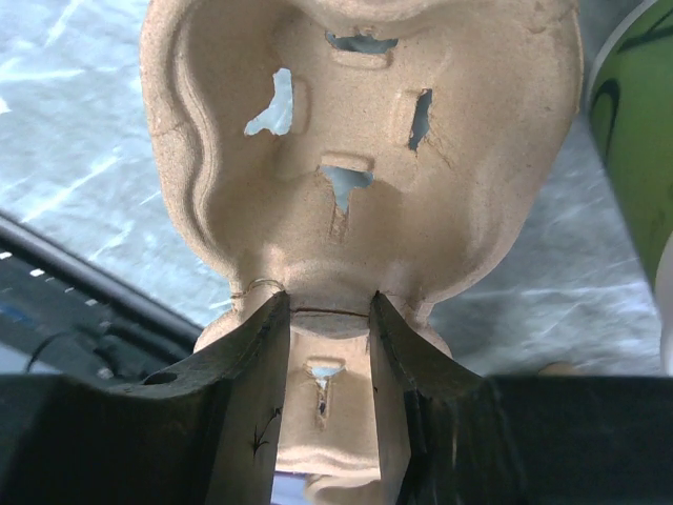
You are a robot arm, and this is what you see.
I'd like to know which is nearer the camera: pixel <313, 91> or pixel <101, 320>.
I'd say pixel <313, 91>.
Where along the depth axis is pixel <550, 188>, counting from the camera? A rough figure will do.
0.17 m.
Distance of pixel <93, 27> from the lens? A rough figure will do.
Its depth is about 0.16 m.
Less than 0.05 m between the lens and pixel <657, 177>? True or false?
False
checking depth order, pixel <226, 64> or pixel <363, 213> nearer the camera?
Pixel <226, 64> is the nearer one.
